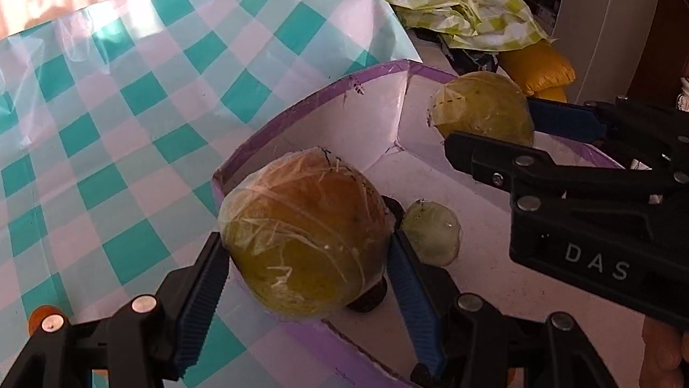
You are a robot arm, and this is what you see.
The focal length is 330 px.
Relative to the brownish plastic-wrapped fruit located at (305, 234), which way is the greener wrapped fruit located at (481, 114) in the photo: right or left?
Right

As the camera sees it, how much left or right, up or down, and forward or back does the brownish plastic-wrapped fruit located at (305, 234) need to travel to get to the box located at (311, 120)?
Right: 0.3 centimetres; up: 5.1 centimetres; forward: 16.9 centimetres

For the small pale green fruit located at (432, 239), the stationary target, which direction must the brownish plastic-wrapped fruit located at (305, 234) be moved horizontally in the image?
Right

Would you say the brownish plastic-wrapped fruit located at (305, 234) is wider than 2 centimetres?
Yes

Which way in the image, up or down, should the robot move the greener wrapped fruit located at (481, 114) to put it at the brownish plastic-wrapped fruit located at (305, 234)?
Down

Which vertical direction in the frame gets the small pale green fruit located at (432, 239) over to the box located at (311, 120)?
Up

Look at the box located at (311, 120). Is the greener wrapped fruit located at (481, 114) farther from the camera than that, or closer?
Closer

